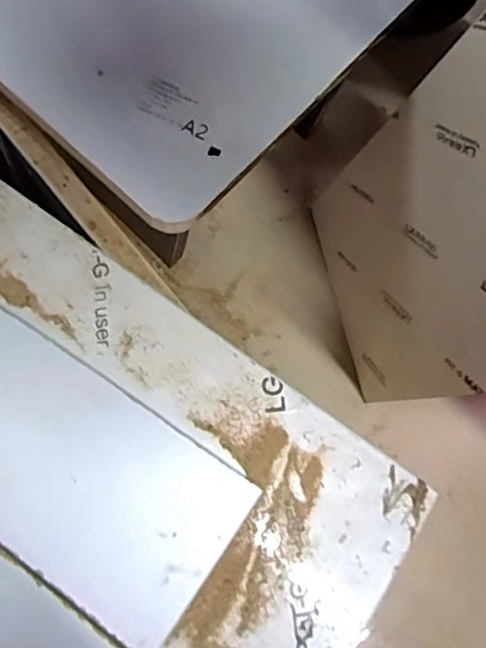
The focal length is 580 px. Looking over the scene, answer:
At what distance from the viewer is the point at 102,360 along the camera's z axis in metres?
0.32

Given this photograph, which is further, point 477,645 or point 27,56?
point 477,645

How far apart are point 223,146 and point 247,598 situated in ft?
0.80

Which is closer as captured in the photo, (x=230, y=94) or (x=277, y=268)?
(x=230, y=94)

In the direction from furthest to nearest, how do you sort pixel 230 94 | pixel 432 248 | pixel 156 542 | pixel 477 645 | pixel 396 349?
pixel 477 645
pixel 396 349
pixel 432 248
pixel 230 94
pixel 156 542

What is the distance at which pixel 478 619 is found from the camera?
54.6 centimetres

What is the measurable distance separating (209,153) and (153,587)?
0.747 ft

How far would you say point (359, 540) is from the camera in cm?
33.2

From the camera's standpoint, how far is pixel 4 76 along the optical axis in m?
0.31

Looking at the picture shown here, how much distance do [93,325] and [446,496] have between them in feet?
1.27

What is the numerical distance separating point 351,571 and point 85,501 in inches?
5.73

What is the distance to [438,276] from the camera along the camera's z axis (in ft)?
1.36

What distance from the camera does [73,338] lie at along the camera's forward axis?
1.055ft

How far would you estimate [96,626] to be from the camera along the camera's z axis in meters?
0.28

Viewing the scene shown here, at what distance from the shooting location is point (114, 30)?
0.33 metres

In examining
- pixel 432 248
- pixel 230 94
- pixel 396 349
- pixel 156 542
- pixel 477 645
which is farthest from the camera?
pixel 477 645

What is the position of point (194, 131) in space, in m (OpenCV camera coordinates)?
(-0.028, -0.111, 0.324)

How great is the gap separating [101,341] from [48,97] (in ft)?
0.47

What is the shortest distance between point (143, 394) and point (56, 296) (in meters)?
0.07

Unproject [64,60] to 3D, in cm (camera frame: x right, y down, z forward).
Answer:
(-10.4, -15.4, 32.0)

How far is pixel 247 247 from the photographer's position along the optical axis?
0.57 metres

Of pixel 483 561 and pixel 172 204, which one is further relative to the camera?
pixel 483 561

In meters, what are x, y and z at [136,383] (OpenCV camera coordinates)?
(-0.060, 0.032, 0.324)
